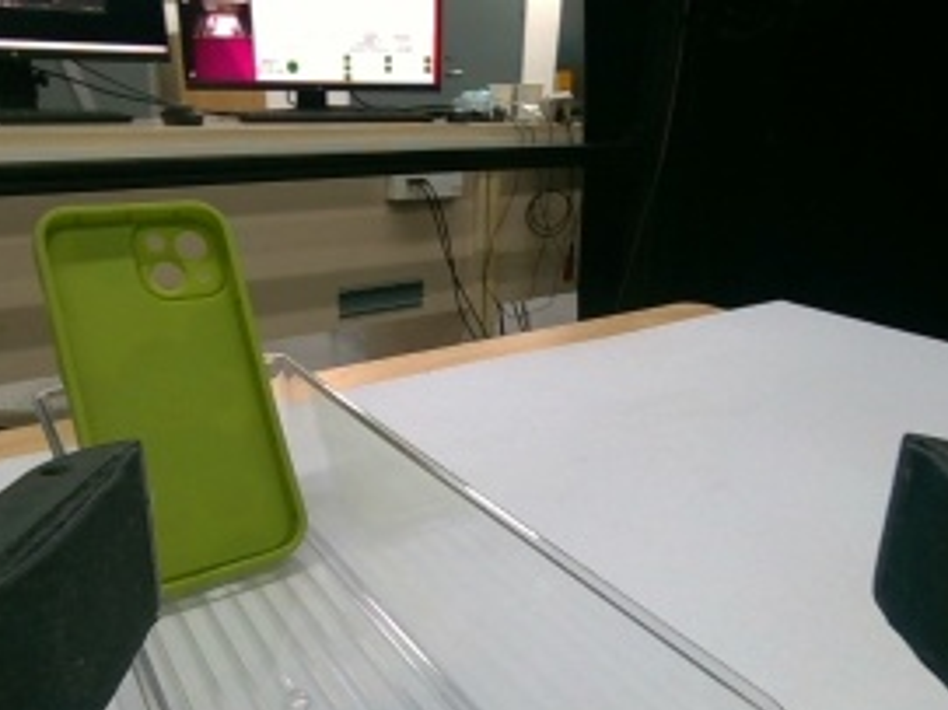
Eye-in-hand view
> Which direction of camera yaw, left or right, would bring the green case located at (138, 260) closer to the middle of the image?
Left.
> Sorting the image centre and the green case located at (138, 260) by x descending, which comes first, the centre or the object?
The centre.
